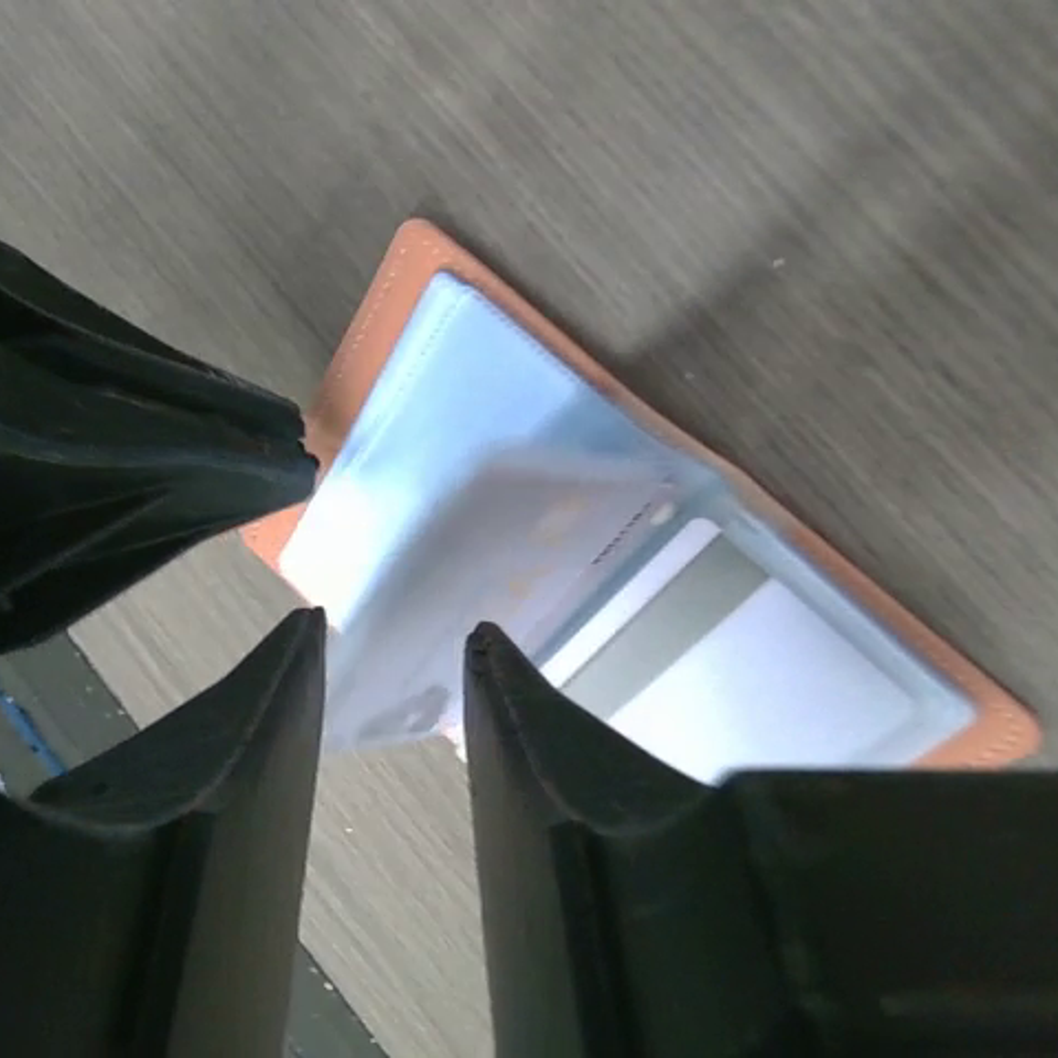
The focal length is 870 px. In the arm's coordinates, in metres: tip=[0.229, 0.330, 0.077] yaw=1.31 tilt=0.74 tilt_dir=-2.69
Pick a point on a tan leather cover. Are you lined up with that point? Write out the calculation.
Tan leather cover: at (1003, 737)
Going straight down, the gripper lands at: (522, 538)
Gap right in the picture ≈ 0.097 m
Gap up in the picture ≈ -0.022 m
Picture right, in the arm's axes = (cos(yaw), sin(yaw)) = (cos(1.31), sin(1.31)) = (0.258, 0.966)
Picture up, in the arm's axes = (-sin(yaw), cos(yaw)) = (-0.966, 0.258)
Move = gap right × picture right + gap up × picture up = 0.097 × (0.258, 0.966) + (-0.022) × (-0.966, 0.258) = (0.046, 0.088) m
New position = tip + move = (0.229, 0.330) + (0.046, 0.088) = (0.275, 0.418) m
Length of the move = √(0.046² + 0.088²) = 0.099 m
Lined up (within 0.02 m)? 0.099 ≥ 0.02, so no
